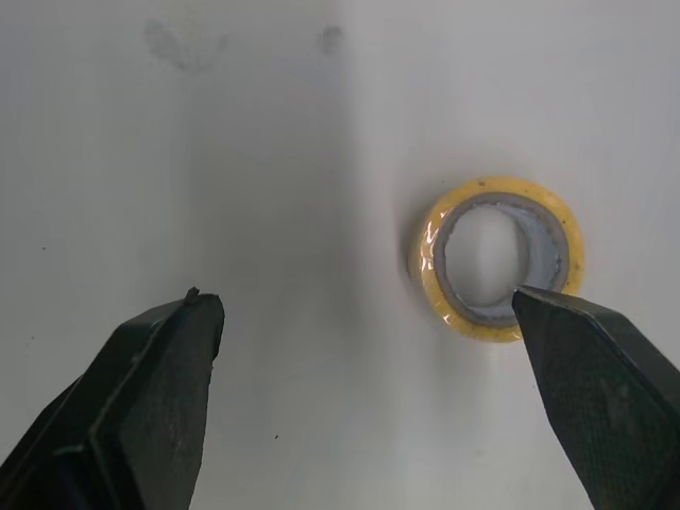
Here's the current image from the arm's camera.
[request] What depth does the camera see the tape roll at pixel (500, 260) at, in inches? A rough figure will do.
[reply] Estimated at 5 inches.
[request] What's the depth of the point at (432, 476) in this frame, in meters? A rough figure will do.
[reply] That's 0.13 meters.
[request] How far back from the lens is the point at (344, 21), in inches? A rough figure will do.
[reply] Estimated at 5 inches.
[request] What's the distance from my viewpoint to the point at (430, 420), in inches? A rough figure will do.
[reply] The point at (430, 420) sits about 5 inches away.
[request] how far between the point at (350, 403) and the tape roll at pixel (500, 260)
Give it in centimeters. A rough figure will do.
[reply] Somewhere around 6 centimeters.
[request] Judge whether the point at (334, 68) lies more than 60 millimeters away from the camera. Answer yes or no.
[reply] yes
